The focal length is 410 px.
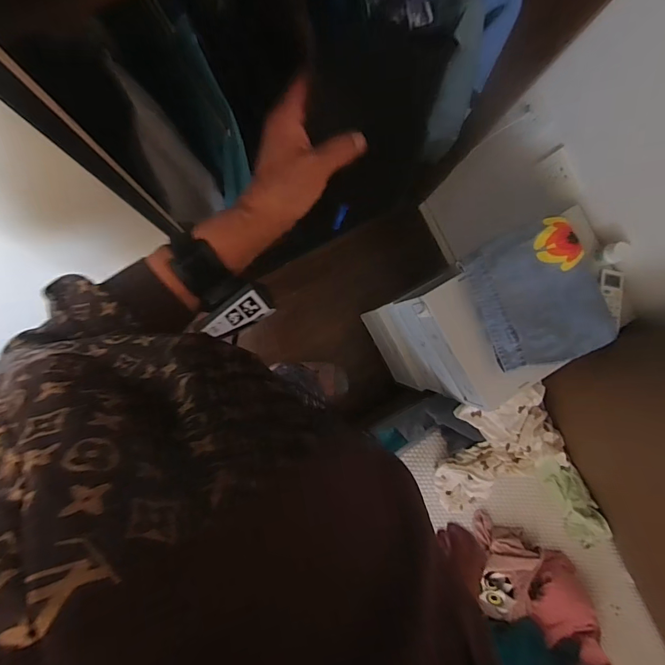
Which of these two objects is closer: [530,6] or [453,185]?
[530,6]

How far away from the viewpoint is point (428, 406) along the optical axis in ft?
3.35

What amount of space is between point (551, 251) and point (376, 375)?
84.1 centimetres

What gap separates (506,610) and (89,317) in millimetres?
1068

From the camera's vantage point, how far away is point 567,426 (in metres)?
1.25

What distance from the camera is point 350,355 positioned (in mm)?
1532

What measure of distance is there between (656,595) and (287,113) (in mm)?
1604

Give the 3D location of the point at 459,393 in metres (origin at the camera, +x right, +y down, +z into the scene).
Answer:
(0.278, 0.132, 0.896)

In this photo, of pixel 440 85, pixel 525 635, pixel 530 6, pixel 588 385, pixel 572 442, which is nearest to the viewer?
pixel 530 6

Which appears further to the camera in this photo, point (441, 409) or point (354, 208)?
point (354, 208)

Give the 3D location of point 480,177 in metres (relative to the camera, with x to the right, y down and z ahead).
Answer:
(0.375, -0.392, 1.041)

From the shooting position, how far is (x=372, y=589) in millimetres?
276

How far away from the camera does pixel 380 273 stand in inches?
55.58

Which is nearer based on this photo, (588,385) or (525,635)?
(525,635)

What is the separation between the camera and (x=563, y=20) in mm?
635

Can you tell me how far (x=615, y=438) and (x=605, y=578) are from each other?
354mm

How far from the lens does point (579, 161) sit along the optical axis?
0.78 meters

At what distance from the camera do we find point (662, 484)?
1064 millimetres

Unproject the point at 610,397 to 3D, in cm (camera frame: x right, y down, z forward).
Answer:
(75.3, 17.7, 111.2)

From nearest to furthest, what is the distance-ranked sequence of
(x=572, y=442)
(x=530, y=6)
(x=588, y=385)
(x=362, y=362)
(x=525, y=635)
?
(x=530, y=6) < (x=525, y=635) < (x=588, y=385) < (x=572, y=442) < (x=362, y=362)

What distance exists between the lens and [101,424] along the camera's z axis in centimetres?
15.2

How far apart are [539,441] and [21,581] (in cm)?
98.3

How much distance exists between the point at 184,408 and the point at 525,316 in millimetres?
718
